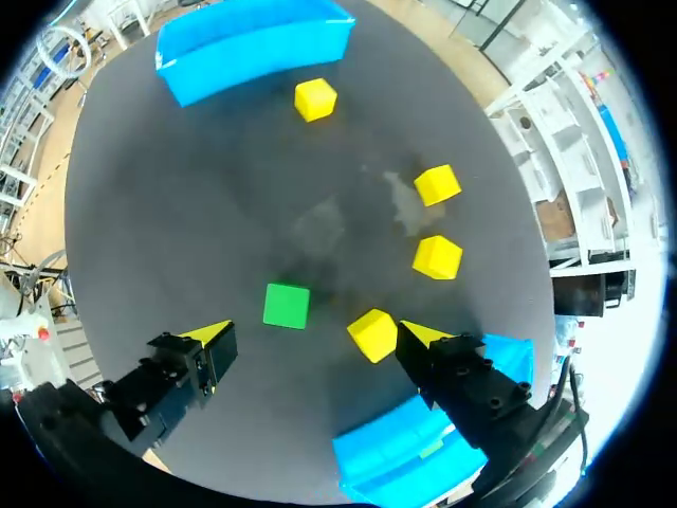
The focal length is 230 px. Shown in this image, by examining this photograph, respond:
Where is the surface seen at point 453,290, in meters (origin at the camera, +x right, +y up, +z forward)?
(0.130, -0.044, 0.198)

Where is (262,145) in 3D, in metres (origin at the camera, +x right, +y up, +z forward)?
(-0.060, 0.098, 0.194)

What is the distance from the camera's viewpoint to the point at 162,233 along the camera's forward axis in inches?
6.79

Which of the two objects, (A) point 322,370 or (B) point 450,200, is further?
(B) point 450,200

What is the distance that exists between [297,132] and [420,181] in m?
0.130

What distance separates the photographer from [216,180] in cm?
18.5

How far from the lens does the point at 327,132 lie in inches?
8.00

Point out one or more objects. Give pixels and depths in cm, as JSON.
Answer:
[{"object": "green cube", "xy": [287, 305], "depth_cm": 15.0}]

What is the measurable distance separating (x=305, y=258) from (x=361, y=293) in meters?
0.056

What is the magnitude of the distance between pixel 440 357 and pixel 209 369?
89 millimetres

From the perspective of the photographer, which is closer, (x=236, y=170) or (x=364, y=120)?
(x=236, y=170)

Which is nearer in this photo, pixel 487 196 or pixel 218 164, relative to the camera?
pixel 218 164

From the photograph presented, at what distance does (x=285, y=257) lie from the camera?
184 millimetres

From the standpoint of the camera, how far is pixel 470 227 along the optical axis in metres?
0.209

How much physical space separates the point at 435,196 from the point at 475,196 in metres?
0.078

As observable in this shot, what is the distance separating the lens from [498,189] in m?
0.223

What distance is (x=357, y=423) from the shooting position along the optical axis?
17.1 centimetres

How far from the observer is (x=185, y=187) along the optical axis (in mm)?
180
